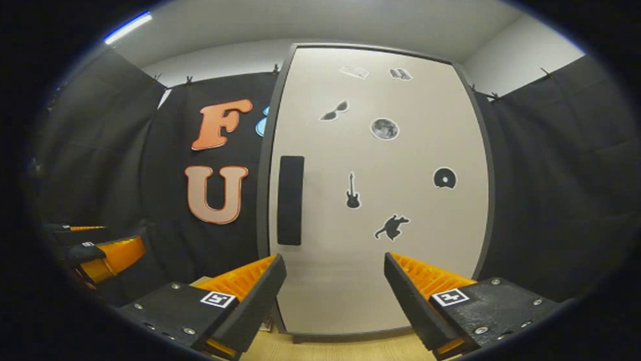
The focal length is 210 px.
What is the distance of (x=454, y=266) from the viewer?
282 millimetres

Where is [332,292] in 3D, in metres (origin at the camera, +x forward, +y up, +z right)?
(0.284, -0.206, 0.016)

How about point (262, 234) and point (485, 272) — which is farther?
point (485, 272)

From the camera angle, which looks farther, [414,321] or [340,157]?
[340,157]

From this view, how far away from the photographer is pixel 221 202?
2.498 feet

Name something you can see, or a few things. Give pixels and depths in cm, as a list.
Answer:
- black vertical handle [290,200]: 27.4 cm

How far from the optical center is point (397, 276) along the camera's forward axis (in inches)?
4.56

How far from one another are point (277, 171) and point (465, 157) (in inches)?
13.04

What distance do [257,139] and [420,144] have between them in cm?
67.9

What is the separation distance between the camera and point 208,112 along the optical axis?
2.564 feet

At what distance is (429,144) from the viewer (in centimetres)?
30.9

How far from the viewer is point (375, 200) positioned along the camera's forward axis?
11.59 inches

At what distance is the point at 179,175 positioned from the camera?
0.76m

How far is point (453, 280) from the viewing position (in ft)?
0.29

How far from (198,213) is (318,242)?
0.68m

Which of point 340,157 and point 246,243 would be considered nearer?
point 340,157

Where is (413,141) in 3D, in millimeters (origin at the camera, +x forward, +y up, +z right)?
(309, 74, 155)

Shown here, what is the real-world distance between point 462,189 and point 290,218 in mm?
294
